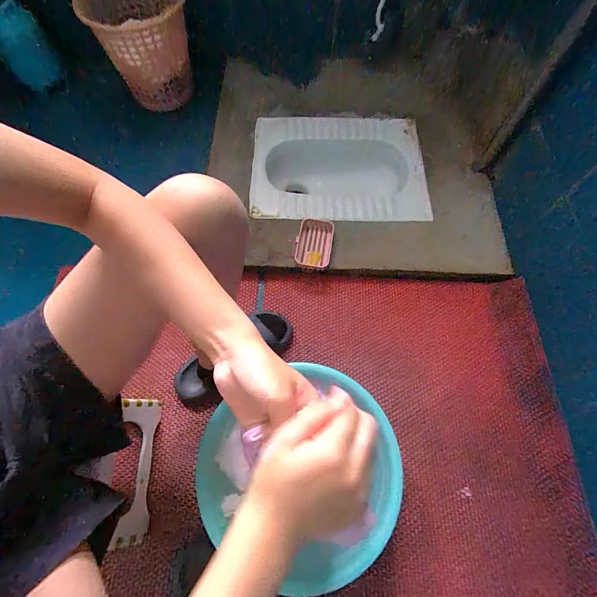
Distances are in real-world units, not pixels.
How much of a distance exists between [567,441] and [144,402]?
0.90 metres

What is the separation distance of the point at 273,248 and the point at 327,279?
15.9 centimetres

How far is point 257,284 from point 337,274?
21.0cm

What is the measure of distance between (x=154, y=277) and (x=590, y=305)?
0.90 metres

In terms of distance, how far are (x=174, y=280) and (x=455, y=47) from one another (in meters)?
0.93

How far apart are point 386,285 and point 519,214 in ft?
1.16

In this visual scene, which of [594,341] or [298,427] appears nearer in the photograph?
[298,427]

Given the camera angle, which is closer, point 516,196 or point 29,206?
point 29,206

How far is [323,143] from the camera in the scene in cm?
99.1

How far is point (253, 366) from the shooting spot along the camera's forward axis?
255 millimetres

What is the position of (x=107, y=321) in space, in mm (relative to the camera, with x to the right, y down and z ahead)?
(-247, 30, 413)

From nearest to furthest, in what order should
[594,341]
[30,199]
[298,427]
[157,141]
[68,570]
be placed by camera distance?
[298,427] < [30,199] < [68,570] < [594,341] < [157,141]

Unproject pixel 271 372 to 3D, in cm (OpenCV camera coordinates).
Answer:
(-2.2, 5.9, 25.2)

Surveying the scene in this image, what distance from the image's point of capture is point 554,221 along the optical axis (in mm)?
732

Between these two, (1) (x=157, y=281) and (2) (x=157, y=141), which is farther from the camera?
(2) (x=157, y=141)

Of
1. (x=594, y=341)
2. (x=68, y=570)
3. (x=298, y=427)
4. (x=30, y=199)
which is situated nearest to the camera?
(x=298, y=427)

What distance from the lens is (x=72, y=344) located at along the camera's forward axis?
40.9cm

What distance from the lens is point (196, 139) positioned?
3.055 ft

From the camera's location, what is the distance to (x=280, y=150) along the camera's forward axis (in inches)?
40.36

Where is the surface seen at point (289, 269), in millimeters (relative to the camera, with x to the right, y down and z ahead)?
(-23, -74, 810)

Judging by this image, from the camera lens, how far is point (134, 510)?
0.57m

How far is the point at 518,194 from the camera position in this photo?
0.76m

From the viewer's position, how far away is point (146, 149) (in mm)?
967
